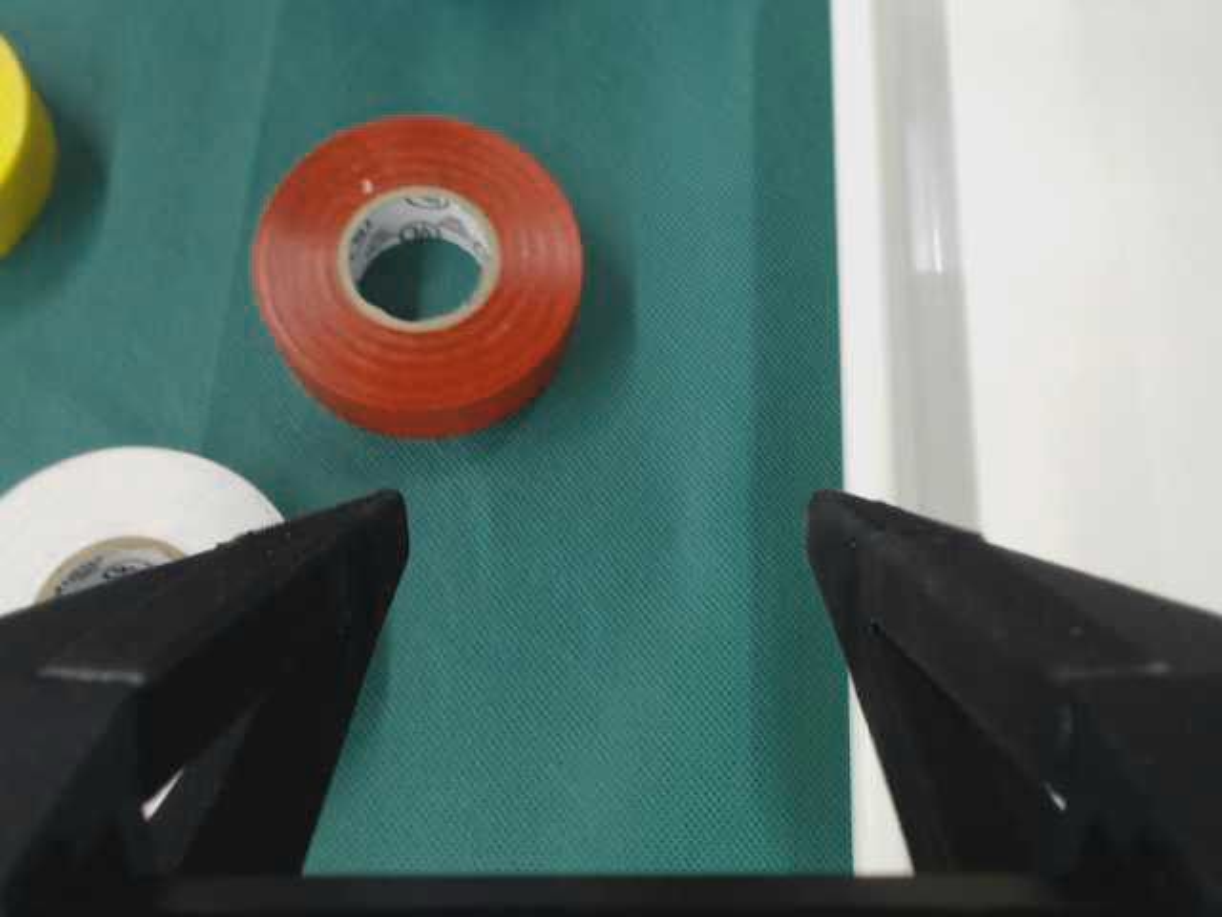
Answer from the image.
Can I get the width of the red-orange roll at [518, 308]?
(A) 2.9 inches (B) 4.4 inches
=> A
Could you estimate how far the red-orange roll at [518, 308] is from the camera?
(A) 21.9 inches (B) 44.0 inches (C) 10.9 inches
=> C
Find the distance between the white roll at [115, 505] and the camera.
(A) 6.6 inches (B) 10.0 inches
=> B
